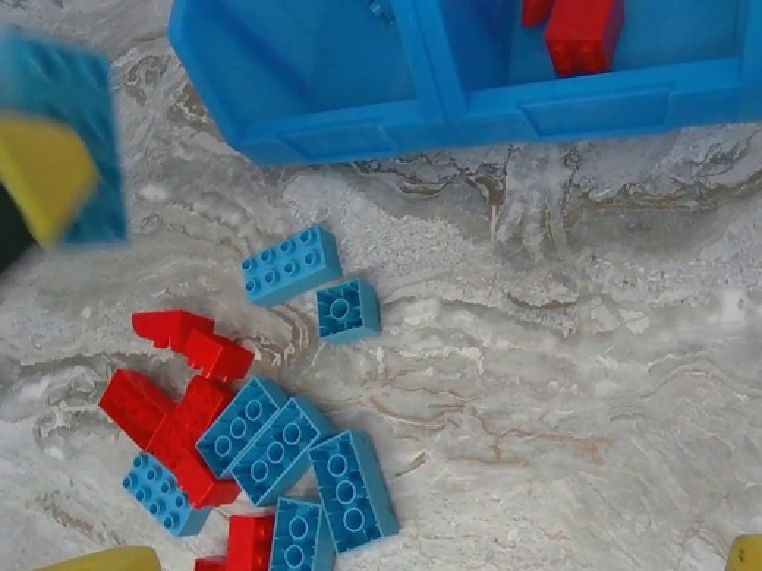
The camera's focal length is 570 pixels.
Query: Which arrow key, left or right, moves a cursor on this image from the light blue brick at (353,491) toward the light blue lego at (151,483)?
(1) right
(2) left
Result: 2
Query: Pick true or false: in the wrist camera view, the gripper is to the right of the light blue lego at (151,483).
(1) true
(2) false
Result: 1
